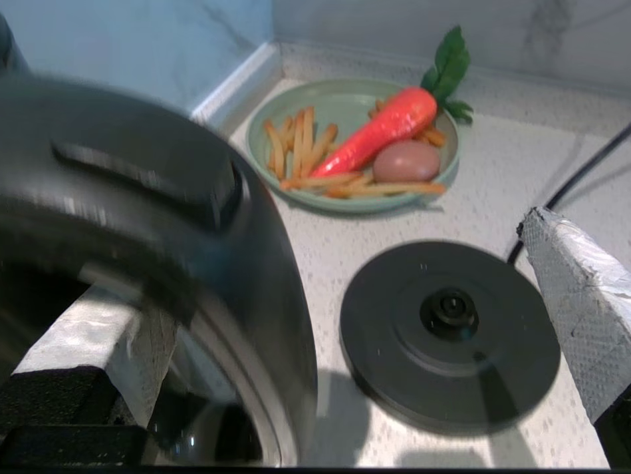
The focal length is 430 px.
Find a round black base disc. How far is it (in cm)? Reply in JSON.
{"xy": [450, 341], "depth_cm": 26.6}
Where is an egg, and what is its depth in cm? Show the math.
Position in the image: (409, 158)
Opposite edges: (374, 161), (439, 161)
Apparent span = 439 - 374 = 65 px
Actual span ≈ 5.4 cm
Distance = focal length * actual span / apparent span = 430 * 5.4 / 65 = 35.7 cm
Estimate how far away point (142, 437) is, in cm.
6.4
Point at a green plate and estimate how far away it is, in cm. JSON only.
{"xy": [340, 98], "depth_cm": 46.3}
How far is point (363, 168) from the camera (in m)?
0.391
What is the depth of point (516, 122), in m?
0.447
